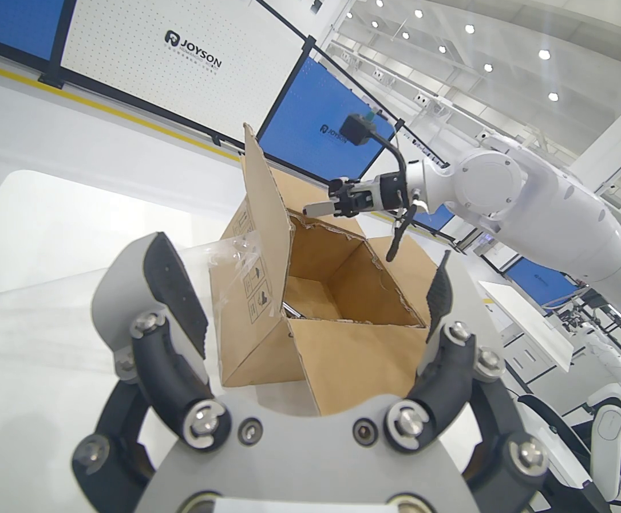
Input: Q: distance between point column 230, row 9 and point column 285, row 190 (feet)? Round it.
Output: Just about 6 feet.
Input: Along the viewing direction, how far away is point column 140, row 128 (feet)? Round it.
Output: Estimated at 6 feet.
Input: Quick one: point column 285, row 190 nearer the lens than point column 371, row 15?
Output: Yes
